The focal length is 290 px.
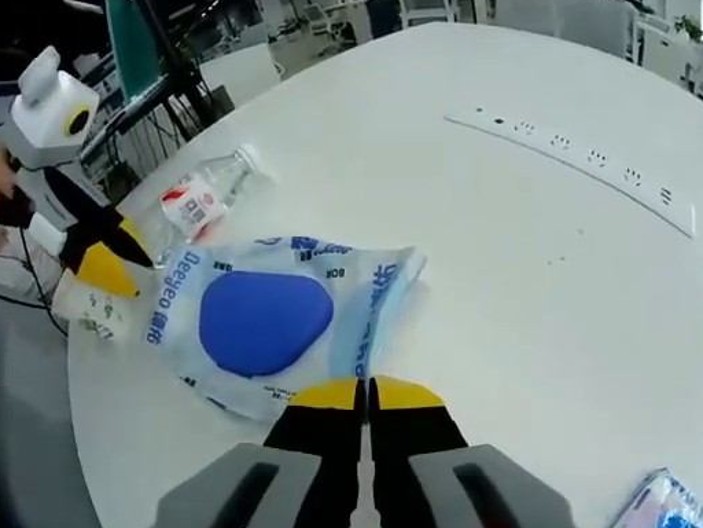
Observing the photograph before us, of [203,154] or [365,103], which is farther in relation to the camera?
[203,154]

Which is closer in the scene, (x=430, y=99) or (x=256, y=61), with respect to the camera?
(x=430, y=99)

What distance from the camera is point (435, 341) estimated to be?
15.1 centimetres

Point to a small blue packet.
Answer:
(659, 517)

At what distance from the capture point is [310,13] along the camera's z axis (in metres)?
3.30

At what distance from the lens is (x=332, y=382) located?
10.2cm

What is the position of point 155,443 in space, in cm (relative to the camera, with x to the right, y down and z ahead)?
(-14.9, 13.9, 15.0)

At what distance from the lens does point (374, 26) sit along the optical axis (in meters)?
2.62

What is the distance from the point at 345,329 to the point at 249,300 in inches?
2.92

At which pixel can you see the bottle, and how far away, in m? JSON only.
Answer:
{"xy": [197, 198], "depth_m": 0.242}

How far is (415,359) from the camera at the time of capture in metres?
0.15

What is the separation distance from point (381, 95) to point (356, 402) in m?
0.39

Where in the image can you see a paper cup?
(88, 311)

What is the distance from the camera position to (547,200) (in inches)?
7.08

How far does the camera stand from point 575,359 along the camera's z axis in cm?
11.6

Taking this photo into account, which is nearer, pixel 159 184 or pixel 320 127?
pixel 320 127

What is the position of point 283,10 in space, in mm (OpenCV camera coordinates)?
(-1297, -4583, 3661)

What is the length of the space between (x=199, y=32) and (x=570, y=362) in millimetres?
5999

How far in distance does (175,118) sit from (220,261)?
1471mm

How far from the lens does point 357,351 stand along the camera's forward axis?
0.14 metres

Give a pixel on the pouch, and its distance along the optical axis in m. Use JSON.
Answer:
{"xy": [265, 322], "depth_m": 0.174}
